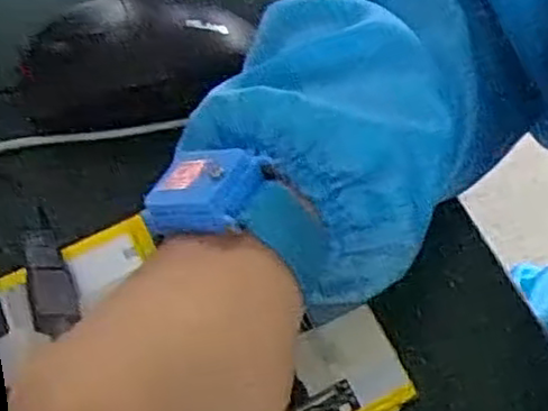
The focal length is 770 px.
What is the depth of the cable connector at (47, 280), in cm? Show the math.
Edge pixels: (37, 206), (61, 334)
Real span ≈ 5.2 cm
Apparent span = √((61 - 37)² + (334 - 206)²) = 130 px
Depth = focal length · real span / apparent span = 770 · 5.2 / 130 = 30.8 cm
